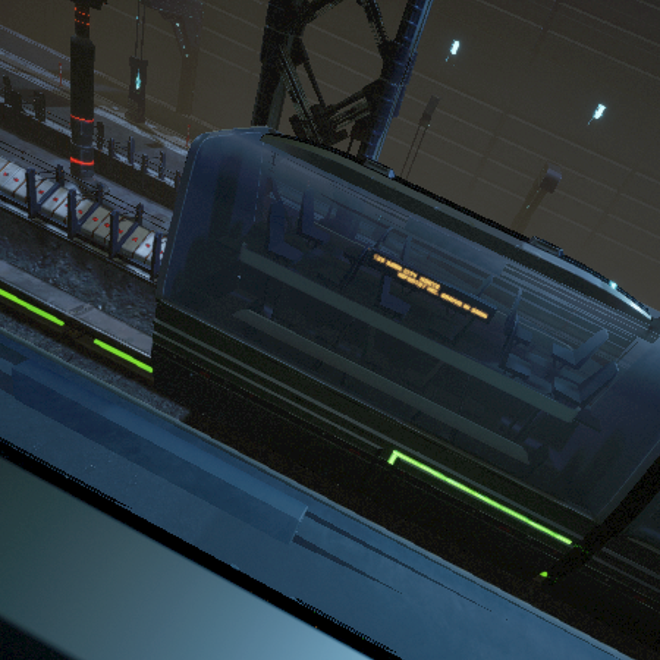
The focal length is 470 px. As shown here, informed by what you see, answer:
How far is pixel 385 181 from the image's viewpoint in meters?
7.04

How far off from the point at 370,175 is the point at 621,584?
7695 mm

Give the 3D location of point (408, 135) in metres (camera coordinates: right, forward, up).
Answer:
(3.78, 22.34, 8.98)

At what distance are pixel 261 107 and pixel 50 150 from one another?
979cm

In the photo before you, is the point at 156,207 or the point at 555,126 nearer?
the point at 156,207

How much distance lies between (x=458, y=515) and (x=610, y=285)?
4.47m

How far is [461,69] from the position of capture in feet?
67.7

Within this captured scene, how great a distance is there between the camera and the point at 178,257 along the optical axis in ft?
26.2

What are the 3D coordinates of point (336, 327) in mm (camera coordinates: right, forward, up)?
(190, 10146, 13)

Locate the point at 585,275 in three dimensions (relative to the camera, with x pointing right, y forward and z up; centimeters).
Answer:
(369, 648, 78)

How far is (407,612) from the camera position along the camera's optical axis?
802cm

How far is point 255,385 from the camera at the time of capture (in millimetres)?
8180

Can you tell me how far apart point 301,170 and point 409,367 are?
1736 centimetres

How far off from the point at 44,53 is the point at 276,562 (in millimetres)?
29060

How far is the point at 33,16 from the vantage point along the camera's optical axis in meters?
27.7

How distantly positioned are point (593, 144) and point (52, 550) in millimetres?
23555

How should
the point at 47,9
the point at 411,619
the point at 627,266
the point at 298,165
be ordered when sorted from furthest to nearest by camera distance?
the point at 47,9, the point at 298,165, the point at 627,266, the point at 411,619

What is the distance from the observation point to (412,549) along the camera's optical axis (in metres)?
9.14

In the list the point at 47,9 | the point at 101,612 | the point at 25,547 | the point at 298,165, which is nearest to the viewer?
the point at 101,612

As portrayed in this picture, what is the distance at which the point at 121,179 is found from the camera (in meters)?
16.4

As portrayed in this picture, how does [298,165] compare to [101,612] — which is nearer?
[101,612]

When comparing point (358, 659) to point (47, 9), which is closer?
point (358, 659)

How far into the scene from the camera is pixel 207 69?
24.9 metres
